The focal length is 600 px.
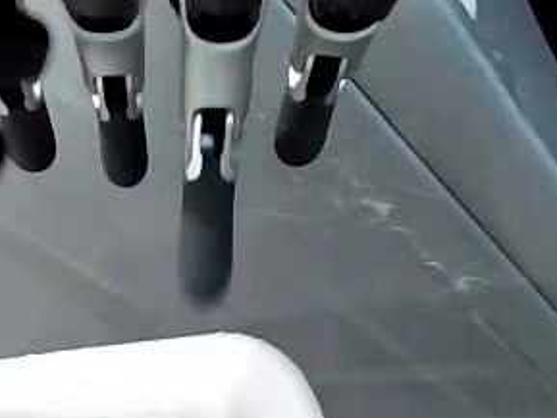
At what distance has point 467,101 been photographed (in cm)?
16.7

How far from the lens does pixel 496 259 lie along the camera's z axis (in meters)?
0.225

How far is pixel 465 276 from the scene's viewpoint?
0.237m

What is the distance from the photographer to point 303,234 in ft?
0.759

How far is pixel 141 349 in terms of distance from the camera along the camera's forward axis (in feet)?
0.427

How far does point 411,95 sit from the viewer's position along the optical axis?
16.8 cm

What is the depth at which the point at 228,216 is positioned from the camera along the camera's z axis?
0.138 metres

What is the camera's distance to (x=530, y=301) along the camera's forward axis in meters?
0.246

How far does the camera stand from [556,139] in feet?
0.633
